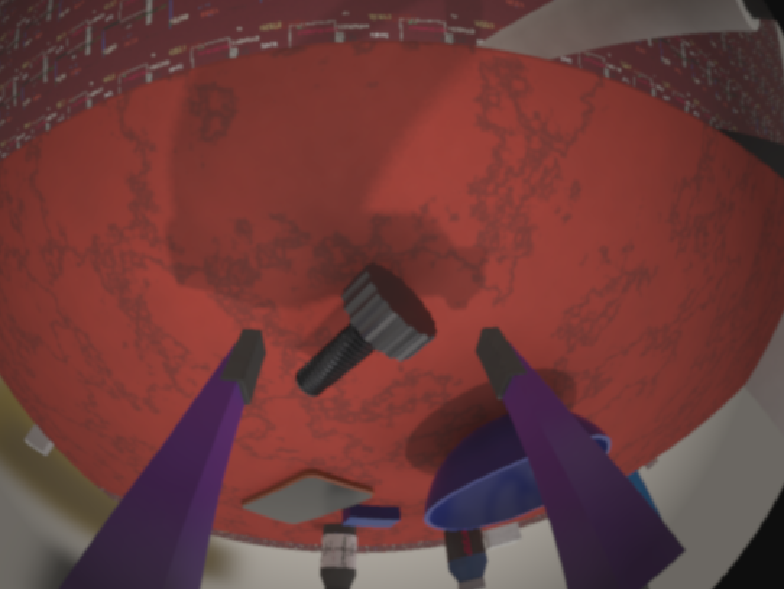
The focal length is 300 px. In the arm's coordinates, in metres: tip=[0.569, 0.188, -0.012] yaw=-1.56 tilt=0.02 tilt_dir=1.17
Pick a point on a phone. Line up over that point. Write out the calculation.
Phone: at (307, 497)
Going straight down, the gripper lands at: (373, 337)
Offset right in the image ≈ -0.047 m
Offset up in the image ≈ -0.210 m
Image right, in the arm's axes = (cos(yaw), sin(yaw)) = (cos(-1.56), sin(-1.56)) = (0.011, -1.000)
Image up, in the arm's axes = (-sin(yaw), cos(yaw)) = (1.000, 0.011)
Move = offset right * image right + offset up * image up = -0.047 * (0.011, -1.000) + (-0.210) * (1.000, 0.011) = (-0.211, 0.045) m
New position = tip + move = (0.569, 0.188) + (-0.211, 0.045) = (0.358, 0.233) m
Distance to move = sqrt((-0.211)^2 + 0.045^2) = 0.216 m
Lined up before moving (within 0.02 m)? 0.216 >= 0.02, so no
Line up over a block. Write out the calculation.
Block: at (371, 515)
Going straight down, the gripper lands at: (373, 337)
Offset right in the image ≈ 0.012 m
Offset up in the image ≈ -0.248 m
Image right, in the arm's axes = (cos(yaw), sin(yaw)) = (cos(-1.56), sin(-1.56)) = (0.011, -1.000)
Image up, in the arm's axes = (-sin(yaw), cos(yaw)) = (1.000, 0.011)
Move = offset right * image right + offset up * image up = 0.012 * (0.011, -1.000) + (-0.248) * (1.000, 0.011) = (-0.248, -0.015) m
New position = tip + move = (0.569, 0.188) + (-0.248, -0.015) = (0.321, 0.173) m
Distance to move = sqrt((-0.248)^2 + (-0.015)^2) = 0.248 m
Lined up before moving (within 0.02 m)? 0.248 >= 0.02, so no
